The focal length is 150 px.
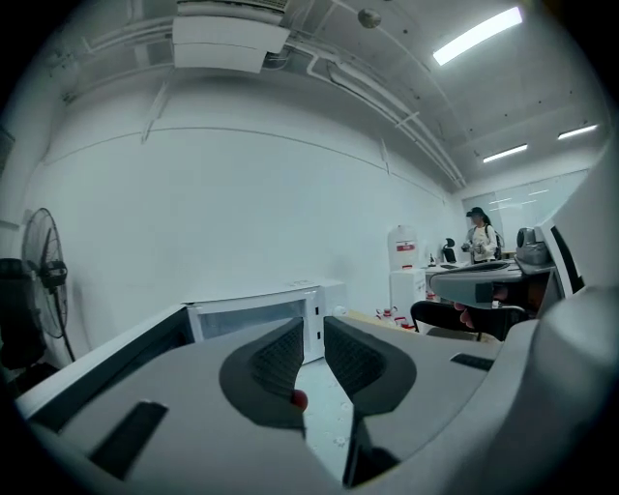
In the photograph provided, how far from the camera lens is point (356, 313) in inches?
29.11

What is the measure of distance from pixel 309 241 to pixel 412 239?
1.073 metres

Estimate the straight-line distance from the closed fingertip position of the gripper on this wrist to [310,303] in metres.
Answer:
0.294

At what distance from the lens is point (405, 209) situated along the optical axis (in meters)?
1.768

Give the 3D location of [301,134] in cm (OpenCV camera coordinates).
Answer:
(-8.4, -102.0, 114.3)

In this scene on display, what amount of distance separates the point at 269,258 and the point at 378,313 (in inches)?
42.68

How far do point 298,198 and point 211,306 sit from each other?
37.33 inches

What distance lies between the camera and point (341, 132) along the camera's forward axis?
4.535 feet

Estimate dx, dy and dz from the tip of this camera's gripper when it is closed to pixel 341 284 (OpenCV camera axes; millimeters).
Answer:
(81, 56, 292)

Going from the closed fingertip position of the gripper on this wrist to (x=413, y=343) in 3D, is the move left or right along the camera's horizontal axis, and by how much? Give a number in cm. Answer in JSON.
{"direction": "right", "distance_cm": 3.5}

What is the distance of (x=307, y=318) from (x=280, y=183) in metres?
0.951

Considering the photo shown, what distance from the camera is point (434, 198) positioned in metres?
2.447

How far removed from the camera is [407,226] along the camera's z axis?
1.354 meters

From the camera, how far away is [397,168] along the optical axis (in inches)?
71.54

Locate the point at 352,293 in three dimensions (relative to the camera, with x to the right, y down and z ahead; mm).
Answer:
(368, 413, 1218)

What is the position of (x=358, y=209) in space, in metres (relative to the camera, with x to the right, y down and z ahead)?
(0.459, -0.356, 1.340)

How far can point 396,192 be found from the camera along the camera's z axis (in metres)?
1.701

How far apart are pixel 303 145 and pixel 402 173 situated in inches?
65.67

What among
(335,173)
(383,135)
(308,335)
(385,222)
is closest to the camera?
(308,335)

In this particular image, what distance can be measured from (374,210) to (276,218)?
1.047m

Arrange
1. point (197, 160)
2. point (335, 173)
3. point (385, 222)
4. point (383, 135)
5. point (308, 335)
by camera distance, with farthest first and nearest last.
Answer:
point (383, 135) → point (385, 222) → point (335, 173) → point (197, 160) → point (308, 335)

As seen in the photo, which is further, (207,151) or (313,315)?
(207,151)

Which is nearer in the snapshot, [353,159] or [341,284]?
[341,284]

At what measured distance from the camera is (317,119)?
1255mm

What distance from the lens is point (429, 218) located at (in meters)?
2.167

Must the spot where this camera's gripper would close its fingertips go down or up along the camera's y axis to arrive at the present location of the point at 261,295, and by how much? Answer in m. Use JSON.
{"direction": "down", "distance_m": 0.063}

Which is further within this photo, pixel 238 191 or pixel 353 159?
pixel 353 159
